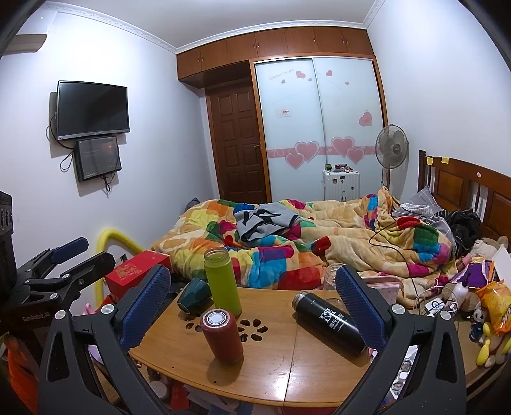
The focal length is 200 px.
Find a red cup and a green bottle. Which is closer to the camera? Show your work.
Red cup: at (222, 335), depth ≈ 27.1 cm
Green bottle: at (222, 281), depth ≈ 40.5 cm
Compare the depths: 27.1 < 40.5
Answer: red cup
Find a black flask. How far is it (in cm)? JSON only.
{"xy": [329, 322], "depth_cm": 32.9}
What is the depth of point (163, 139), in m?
1.962
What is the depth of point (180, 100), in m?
2.239
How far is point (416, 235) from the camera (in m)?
0.610
